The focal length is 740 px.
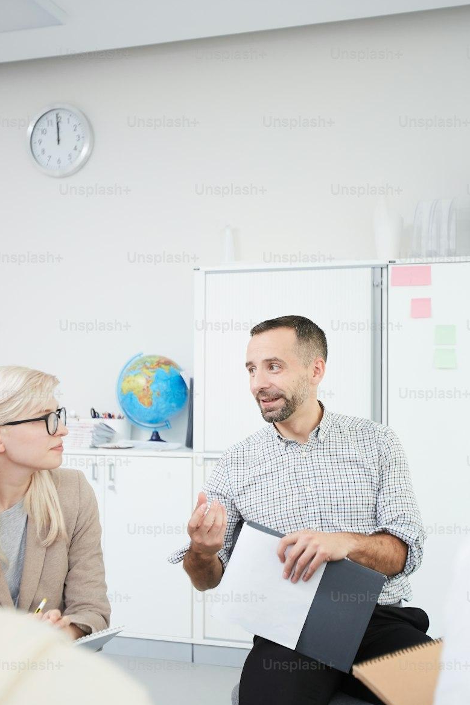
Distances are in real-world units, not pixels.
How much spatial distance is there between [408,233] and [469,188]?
370mm

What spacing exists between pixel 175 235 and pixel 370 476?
7.77 ft

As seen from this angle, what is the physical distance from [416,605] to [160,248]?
90.1 inches

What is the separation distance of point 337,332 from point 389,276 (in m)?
0.33

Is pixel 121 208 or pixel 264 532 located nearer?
pixel 264 532

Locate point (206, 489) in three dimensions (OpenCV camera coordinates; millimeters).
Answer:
(-85, 412, 2223)

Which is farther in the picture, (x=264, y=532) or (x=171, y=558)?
(x=171, y=558)

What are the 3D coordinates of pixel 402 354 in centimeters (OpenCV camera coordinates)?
(73, 1, 321)

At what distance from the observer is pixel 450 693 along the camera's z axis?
798 mm

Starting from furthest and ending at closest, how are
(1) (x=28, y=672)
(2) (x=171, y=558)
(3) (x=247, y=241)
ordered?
1. (3) (x=247, y=241)
2. (2) (x=171, y=558)
3. (1) (x=28, y=672)

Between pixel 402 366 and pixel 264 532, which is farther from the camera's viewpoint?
pixel 402 366

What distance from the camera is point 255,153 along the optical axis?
4.01 m

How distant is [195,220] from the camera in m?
4.09

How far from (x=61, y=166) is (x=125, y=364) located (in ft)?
4.16

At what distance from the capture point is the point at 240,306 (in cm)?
346

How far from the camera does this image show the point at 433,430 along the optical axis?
3.14 metres

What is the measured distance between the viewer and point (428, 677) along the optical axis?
1.13 m

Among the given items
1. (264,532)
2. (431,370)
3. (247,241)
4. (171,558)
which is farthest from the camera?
(247,241)

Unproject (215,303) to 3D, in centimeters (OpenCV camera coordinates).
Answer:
(-9, -23, 350)

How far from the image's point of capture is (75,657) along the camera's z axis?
1.85ft

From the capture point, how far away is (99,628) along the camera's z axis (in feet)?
6.20

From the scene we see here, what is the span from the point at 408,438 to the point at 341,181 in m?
1.45

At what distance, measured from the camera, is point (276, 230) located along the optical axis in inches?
156
